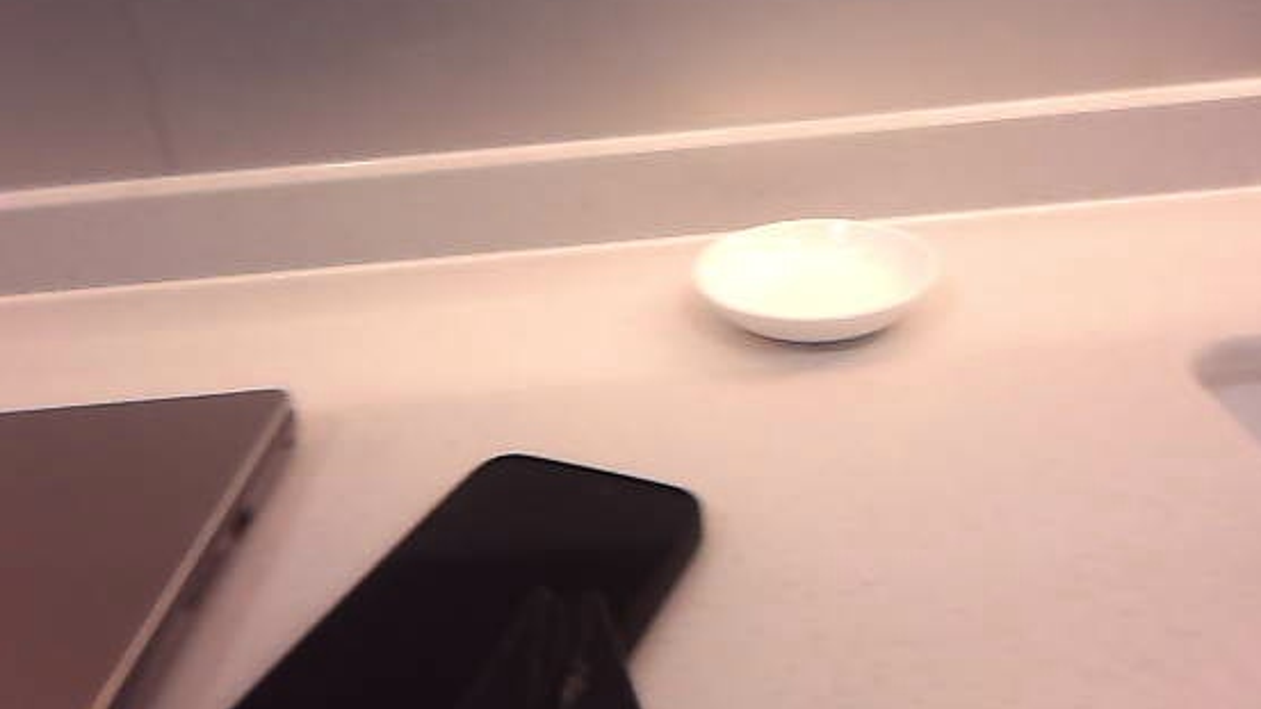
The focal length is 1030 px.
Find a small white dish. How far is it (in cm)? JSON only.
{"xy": [817, 281], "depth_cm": 45.9}
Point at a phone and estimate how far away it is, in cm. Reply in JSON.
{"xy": [473, 607], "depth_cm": 27.6}
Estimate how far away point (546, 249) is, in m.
0.538
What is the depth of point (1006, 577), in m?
0.286
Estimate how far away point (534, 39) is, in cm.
51.3
